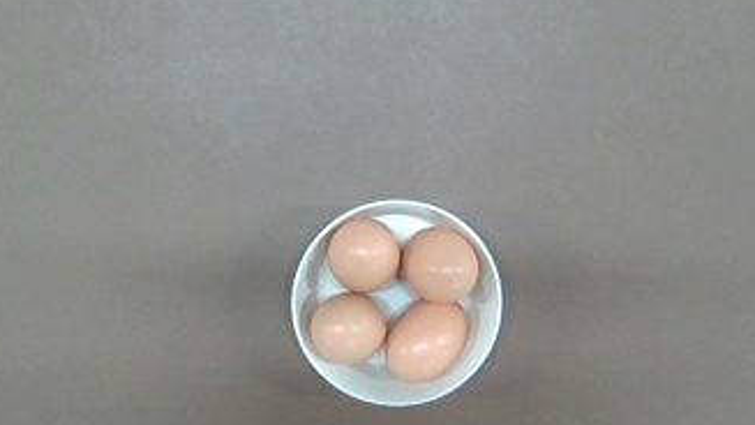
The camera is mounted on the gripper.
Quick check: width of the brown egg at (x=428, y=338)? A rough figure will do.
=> I'd say 0.05 metres.
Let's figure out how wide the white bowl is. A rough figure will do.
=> Approximately 0.12 metres.
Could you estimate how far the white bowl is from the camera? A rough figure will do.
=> 0.52 metres, roughly.
